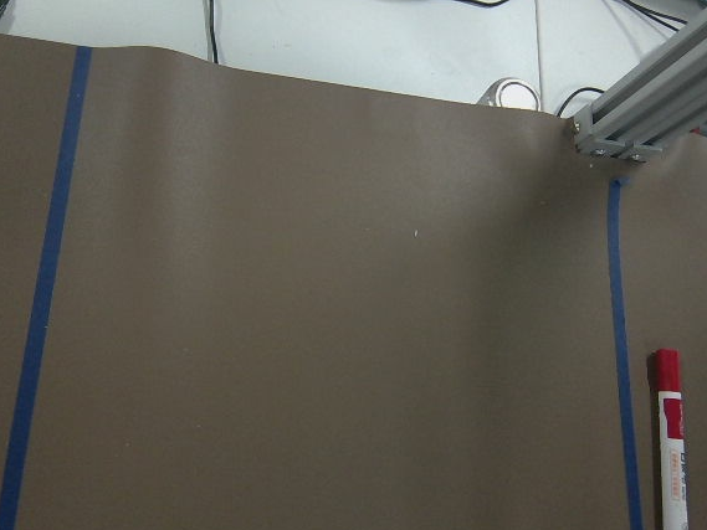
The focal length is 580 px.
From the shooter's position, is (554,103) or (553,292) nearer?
(553,292)

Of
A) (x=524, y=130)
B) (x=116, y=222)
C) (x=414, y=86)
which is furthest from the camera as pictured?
(x=414, y=86)

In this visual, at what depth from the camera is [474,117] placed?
44.8cm

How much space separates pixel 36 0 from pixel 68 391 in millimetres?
367

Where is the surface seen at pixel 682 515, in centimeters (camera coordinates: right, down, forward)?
(22.6, 17.3, 39.4)

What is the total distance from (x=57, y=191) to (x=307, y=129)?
0.171 meters

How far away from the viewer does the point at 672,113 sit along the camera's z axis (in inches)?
15.77

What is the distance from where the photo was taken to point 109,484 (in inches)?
13.12

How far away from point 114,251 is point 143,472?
0.449ft

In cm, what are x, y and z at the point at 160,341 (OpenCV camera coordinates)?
(-12.0, 4.8, 35.9)

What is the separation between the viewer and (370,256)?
15.91 inches

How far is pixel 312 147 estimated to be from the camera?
1.358ft

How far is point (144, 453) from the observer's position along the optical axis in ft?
1.120

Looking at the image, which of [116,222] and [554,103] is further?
[554,103]

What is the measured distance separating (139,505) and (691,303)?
1.386 ft

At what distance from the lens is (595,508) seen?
39.5 centimetres

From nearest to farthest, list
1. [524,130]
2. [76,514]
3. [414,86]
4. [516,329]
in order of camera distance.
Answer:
[76,514]
[516,329]
[524,130]
[414,86]

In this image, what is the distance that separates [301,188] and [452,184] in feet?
0.375

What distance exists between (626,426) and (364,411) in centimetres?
19.5

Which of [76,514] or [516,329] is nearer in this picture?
[76,514]

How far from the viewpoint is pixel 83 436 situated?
0.336 m

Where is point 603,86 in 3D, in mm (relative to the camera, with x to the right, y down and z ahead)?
(269, -193, 623)

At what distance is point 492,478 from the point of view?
384mm
